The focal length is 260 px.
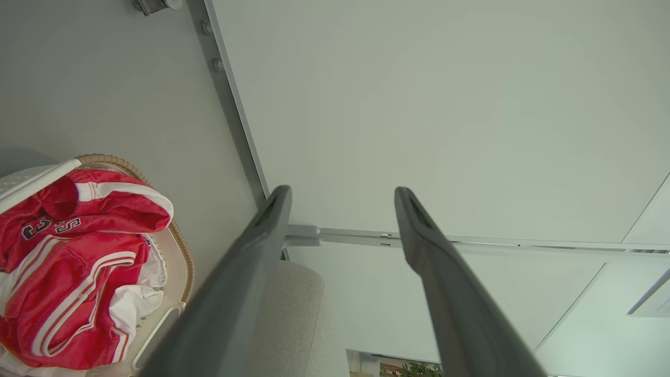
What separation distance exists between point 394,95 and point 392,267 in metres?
0.684

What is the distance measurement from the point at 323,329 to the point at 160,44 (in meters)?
0.796

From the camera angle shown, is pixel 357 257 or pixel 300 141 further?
pixel 357 257

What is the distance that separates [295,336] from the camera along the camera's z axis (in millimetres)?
607

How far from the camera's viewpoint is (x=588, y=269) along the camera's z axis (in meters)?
0.792

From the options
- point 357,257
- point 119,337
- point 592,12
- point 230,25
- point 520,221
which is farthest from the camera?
point 357,257

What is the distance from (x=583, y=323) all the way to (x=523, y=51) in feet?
3.529

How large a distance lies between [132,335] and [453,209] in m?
0.819

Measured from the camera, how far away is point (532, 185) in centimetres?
69.1

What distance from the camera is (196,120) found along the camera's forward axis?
2.264 ft

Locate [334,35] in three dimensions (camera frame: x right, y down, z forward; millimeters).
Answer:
(-3, -389, 606)

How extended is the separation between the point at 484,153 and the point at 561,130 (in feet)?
0.568

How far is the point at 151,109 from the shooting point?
551 mm

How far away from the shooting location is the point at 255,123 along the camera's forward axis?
2.519 feet

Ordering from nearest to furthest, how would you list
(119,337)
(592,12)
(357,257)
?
(119,337) < (592,12) < (357,257)

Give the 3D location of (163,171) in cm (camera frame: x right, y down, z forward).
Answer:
(-40.2, -6.2, 58.7)

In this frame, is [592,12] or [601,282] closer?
[592,12]

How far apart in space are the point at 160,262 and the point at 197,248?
240 mm

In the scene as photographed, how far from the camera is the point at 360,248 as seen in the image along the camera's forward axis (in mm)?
1018

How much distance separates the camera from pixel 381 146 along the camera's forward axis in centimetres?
75.1

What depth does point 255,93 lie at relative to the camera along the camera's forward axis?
0.716m

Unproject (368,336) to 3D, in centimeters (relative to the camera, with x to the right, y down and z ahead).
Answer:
(17.6, 75.6, 138.3)

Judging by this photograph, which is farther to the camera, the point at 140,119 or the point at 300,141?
the point at 300,141
